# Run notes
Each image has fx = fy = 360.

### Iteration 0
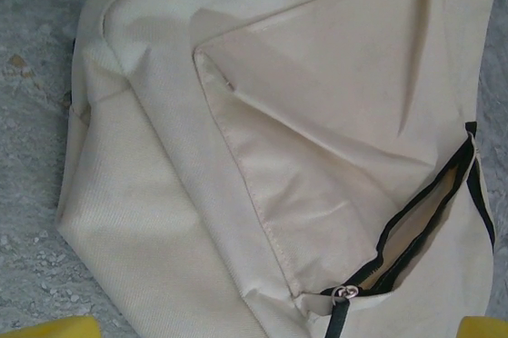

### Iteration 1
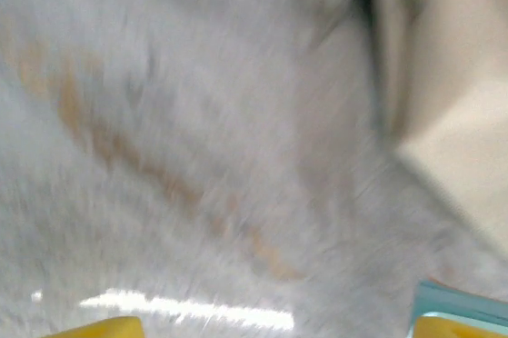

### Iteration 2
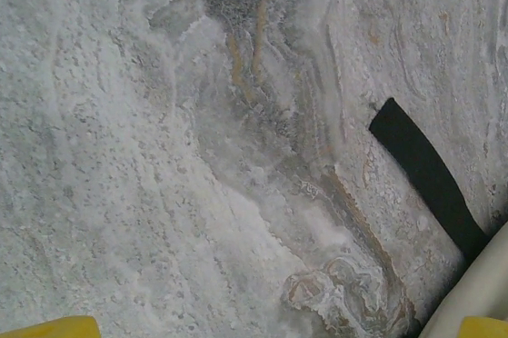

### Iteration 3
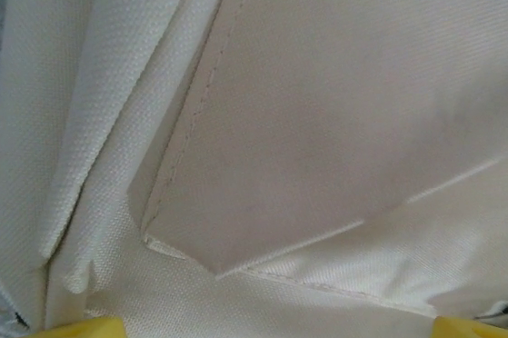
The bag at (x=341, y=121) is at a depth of 10.2 centimeters.
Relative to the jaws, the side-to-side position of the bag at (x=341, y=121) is 1.8 centimeters right.
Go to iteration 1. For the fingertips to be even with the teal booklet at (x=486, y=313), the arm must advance 1.2 centimeters.
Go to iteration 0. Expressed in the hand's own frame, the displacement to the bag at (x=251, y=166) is 1.3 centimeters left, 1.2 centimeters up and 9.9 centimeters forward.
